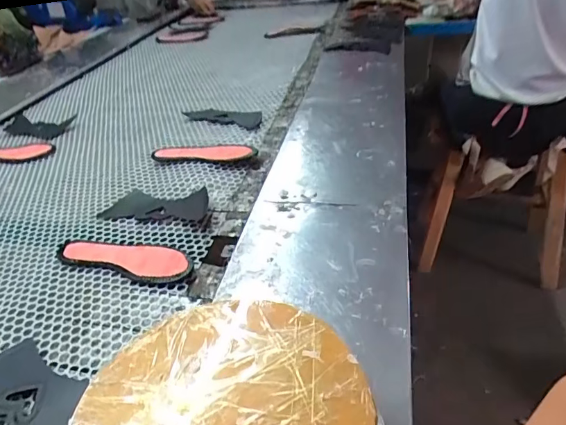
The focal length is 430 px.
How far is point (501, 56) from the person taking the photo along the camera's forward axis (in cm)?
105.0

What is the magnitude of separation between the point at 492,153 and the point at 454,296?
459 millimetres

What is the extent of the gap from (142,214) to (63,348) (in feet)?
0.923

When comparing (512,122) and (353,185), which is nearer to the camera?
(353,185)

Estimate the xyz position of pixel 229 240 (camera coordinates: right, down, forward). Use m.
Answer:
(-0.086, 0.045, 0.688)

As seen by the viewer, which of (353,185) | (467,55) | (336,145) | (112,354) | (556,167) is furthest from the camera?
(556,167)

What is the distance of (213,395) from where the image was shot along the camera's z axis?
1.177 ft

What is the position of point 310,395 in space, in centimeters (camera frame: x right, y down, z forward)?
(2.2, 14.9, 35.0)

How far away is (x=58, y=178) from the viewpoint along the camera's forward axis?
0.888 m

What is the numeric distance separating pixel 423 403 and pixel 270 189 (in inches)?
31.68

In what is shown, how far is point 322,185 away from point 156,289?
0.315m

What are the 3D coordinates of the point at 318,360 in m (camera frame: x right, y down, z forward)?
(0.030, 0.128, 0.375)

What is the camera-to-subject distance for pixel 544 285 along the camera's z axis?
4.781 ft

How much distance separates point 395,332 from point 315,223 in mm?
216

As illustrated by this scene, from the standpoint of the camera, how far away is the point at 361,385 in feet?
1.161

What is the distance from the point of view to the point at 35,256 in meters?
0.681

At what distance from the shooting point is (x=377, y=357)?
45.2 cm

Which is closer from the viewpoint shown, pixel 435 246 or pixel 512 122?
pixel 512 122

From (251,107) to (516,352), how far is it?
1039mm

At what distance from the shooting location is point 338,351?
1.255 ft

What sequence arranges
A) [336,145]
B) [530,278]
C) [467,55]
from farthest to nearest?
[530,278] → [467,55] → [336,145]

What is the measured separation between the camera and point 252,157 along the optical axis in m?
0.869

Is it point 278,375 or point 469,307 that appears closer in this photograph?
point 278,375
